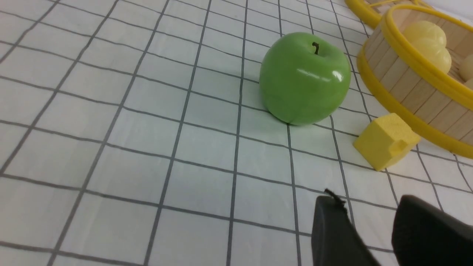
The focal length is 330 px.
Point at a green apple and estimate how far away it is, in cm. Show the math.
Position in the image: (304, 72)
Endpoints: (280, 119), (325, 41)
Size in pixels = sqrt((325 - 280)^2 + (119 - 41)^2) = 90 px
True size: about 7.7 cm
Distance from the camera = focal length * true size / size in pixels = 330 * 7.7 / 90 = 28.2 cm
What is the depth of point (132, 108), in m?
0.263
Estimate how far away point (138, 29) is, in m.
0.337
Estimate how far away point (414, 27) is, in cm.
42.4
